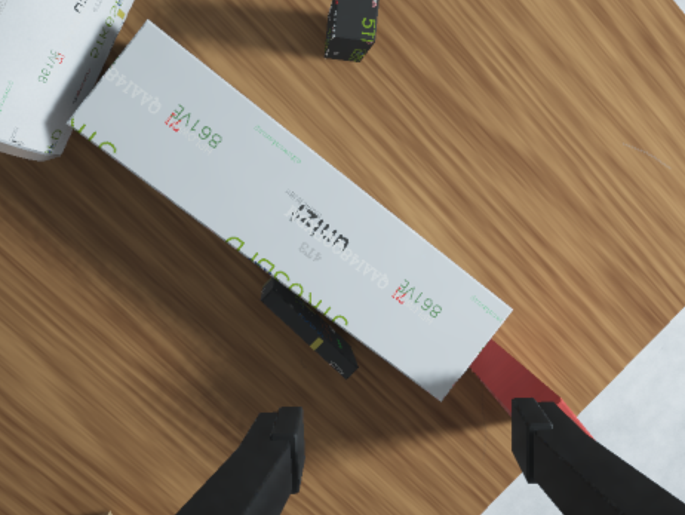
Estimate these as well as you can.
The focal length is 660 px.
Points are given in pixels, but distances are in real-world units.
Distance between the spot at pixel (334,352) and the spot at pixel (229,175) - 3.6 inches
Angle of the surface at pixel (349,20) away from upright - 90°
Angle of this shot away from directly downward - 10°
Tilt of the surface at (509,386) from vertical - 0°
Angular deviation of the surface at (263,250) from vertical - 90°
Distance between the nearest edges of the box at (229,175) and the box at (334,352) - 0.3 inches
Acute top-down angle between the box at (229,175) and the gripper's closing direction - 40°
